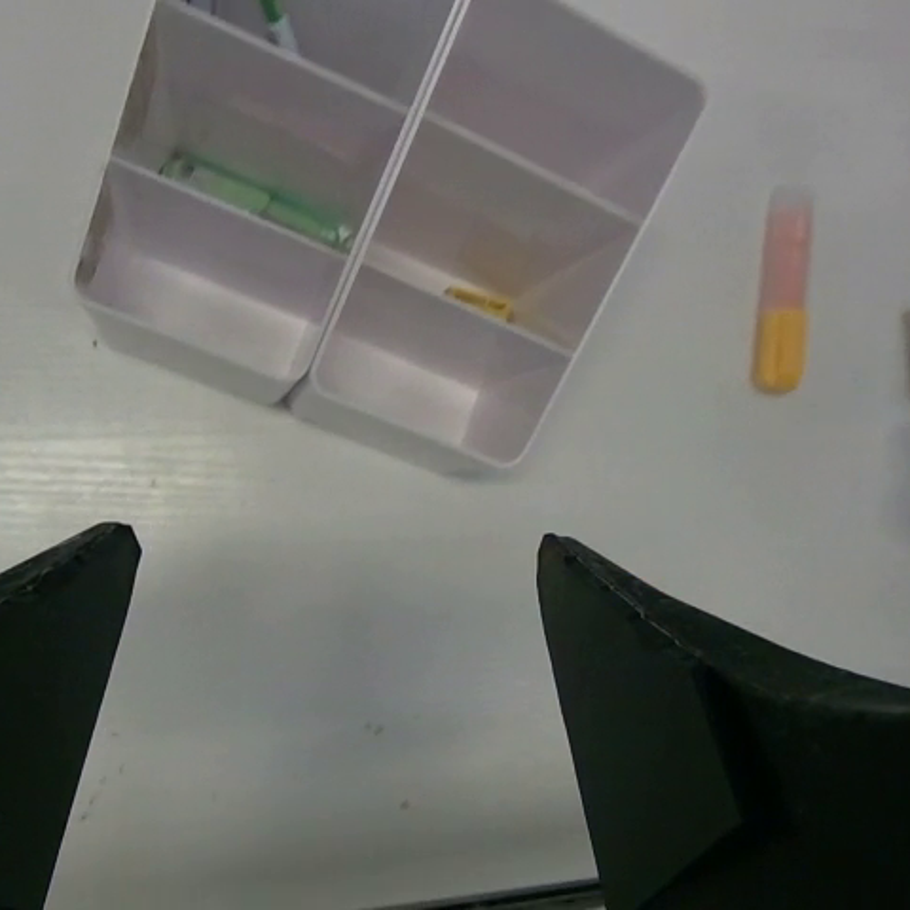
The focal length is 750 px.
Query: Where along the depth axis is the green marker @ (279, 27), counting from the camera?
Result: The distance between the lens and the green marker @ (279, 27) is 0.279 m.
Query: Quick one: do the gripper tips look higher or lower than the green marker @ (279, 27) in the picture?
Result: The gripper tips are lower in the picture.
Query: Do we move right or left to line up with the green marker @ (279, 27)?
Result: The side of the gripper that the green marker @ (279, 27) is on is the left.
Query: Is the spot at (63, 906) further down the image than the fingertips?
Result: Yes.
